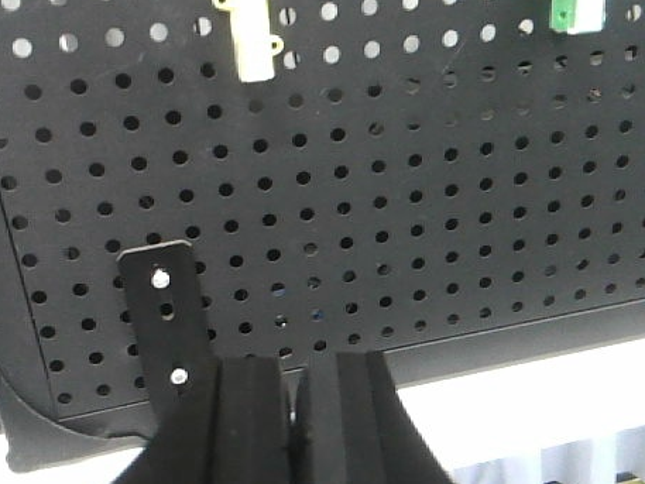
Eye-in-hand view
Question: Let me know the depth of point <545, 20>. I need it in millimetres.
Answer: About 277 mm

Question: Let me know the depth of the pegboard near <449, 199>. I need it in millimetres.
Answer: About 296 mm

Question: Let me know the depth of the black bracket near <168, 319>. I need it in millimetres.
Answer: About 282 mm

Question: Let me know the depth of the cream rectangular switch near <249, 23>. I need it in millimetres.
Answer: About 236 mm

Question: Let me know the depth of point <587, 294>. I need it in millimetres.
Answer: About 331 mm

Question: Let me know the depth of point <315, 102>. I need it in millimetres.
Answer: About 267 mm

